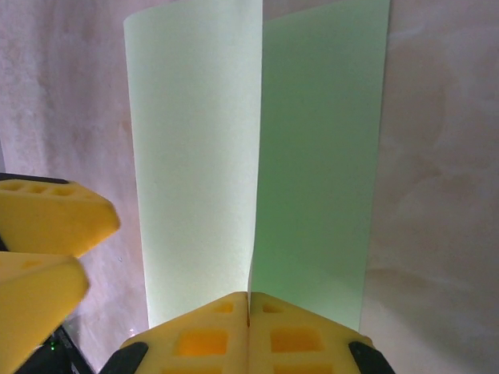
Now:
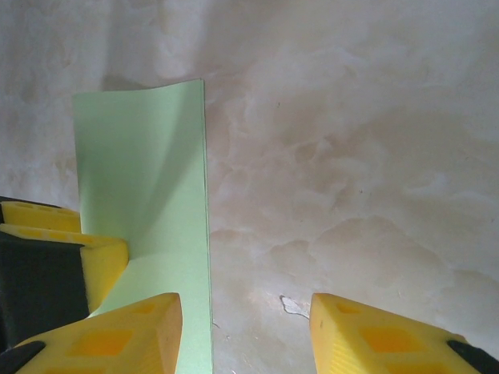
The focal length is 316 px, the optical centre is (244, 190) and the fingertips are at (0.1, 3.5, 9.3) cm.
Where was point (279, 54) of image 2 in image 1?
out of view
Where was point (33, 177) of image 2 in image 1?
[97, 139]
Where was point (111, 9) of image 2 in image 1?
out of view
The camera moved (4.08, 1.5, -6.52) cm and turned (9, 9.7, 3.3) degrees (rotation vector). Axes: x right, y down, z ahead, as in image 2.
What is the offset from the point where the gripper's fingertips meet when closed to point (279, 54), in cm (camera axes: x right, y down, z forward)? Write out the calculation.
In image 1: out of view, so can't triangulate
Depth ≈ 13.1 cm
Right of the camera = (x − centre x) × depth ÷ focal length = (279 − 244) × 13.1 ÷ 316 = 1.5 cm
Down from the camera = (y − centre y) × depth ÷ focal length = (54 − 190) × 13.1 ÷ 316 = -5.6 cm
Offset = (right, down, depth) − fingertips = (1.5, -5.6, 13.1) − (0.1, 3.5, 9.3) = (1.4, -9.1, 3.8) cm
Would the fingertips close on that exact spot? no
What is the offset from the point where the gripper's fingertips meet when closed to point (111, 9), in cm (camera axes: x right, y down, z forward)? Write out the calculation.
In image 1: out of view, so can't triangulate
Depth ≈ 19.1 cm
Right of the camera ≈ -8.1 cm
Down from the camera ≈ -11.1 cm
Offset = (right, down, depth) − fingertips = (-8.1, -11.1, 19.1) − (0.1, 3.5, 9.3) = (-8.2, -14.6, 9.8) cm
Would the fingertips close on that exact spot? no
